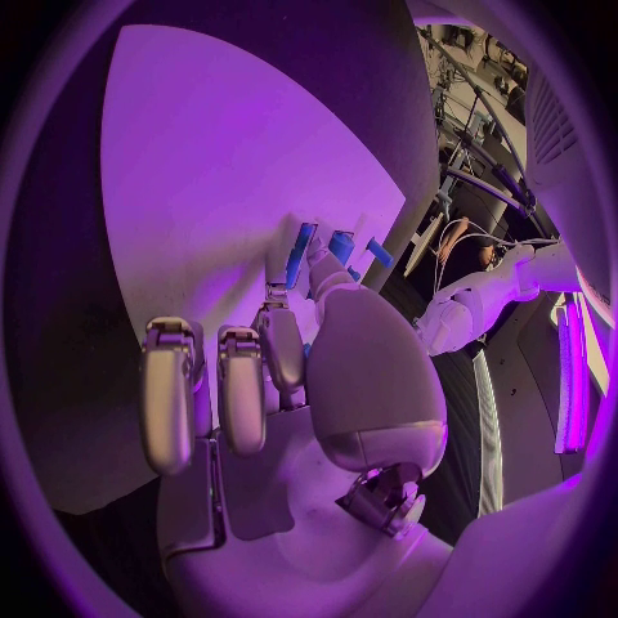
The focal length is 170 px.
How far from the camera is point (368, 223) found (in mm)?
218

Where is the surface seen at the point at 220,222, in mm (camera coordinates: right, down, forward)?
(-47, -39, 86)

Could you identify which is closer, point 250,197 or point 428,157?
point 250,197

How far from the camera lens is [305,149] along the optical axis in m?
0.09

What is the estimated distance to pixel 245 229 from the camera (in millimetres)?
101

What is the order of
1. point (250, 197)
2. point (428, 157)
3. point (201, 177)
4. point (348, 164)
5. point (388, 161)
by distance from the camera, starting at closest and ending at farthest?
point (201, 177), point (250, 197), point (348, 164), point (388, 161), point (428, 157)

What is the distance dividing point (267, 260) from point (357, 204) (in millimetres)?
113

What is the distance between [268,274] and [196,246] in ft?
0.22

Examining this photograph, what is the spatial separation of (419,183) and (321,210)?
0.31 metres

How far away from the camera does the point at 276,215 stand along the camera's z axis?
112 mm

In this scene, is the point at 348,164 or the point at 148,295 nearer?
the point at 148,295

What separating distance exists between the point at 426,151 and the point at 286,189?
1.035ft

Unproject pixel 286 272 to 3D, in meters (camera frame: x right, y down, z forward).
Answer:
(-0.016, -0.025, 0.151)

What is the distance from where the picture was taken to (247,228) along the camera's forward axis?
0.335 feet

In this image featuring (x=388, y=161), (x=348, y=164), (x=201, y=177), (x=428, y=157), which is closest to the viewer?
(x=201, y=177)

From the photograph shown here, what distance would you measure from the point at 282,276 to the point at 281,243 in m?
0.03

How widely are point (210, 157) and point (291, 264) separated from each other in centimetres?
9.1

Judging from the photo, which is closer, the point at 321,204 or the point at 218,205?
the point at 218,205

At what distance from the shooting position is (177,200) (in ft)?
0.20

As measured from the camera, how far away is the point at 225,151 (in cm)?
6.5

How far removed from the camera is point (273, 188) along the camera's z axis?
97 millimetres

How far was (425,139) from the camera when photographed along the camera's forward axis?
19.2 centimetres

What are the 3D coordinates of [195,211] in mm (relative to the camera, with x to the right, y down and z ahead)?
(-55, -39, 72)
